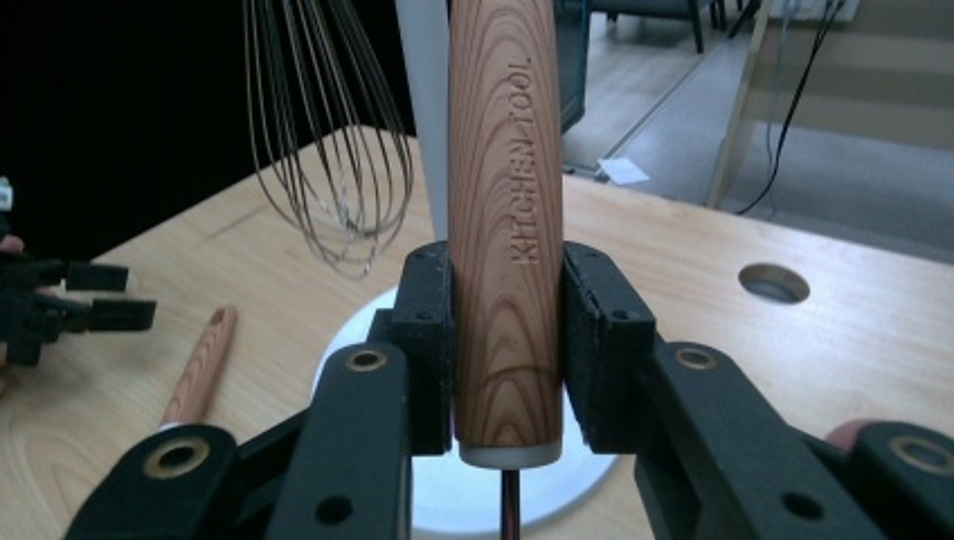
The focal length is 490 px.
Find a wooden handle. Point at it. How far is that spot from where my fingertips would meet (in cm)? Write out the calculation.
Where the fingertips would meet: at (514, 298), depth ~ 11.2 cm
Wooden handle: at (505, 183), depth ~ 9.2 cm
Ahead = object depth - fingertip depth = 9.2 - 11.2 = -2.0 cm
Right of the fingertips ~ -0.3 cm
Down from the fingertips ~ -2.3 cm
Distance = sqrt(ahead**2 + right**2 + down**2) = sqrt((-2.0)**2 + (-0.3)**2 + (-2.3)**2) = 3.1 cm
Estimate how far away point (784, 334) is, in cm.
34.2
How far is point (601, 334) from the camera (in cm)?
7.5
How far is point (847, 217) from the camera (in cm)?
154.8
